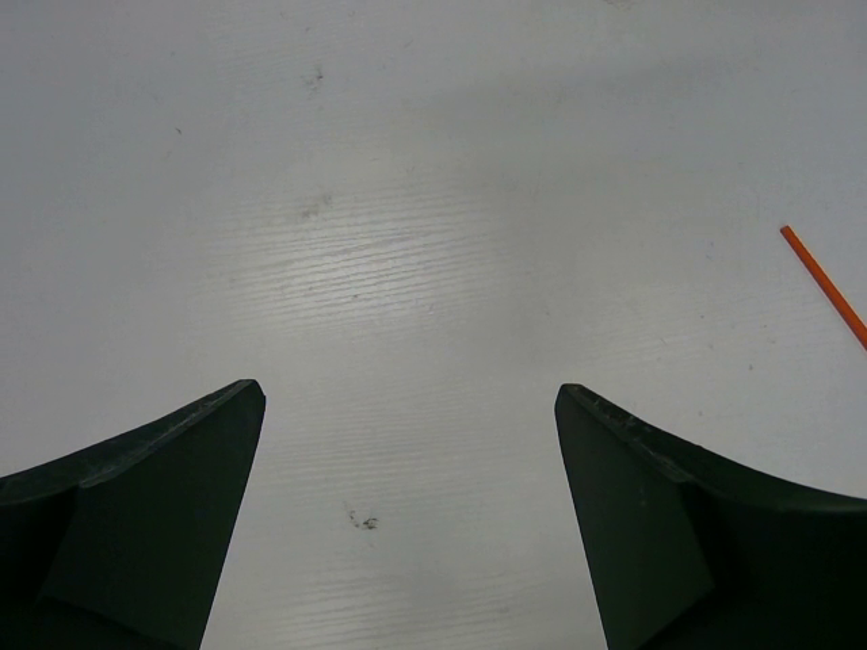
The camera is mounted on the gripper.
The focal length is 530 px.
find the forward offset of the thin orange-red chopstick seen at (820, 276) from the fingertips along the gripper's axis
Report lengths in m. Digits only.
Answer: 0.137
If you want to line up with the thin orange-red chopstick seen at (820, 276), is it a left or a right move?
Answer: right
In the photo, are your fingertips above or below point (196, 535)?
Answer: above
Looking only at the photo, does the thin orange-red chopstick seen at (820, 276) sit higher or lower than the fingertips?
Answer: higher
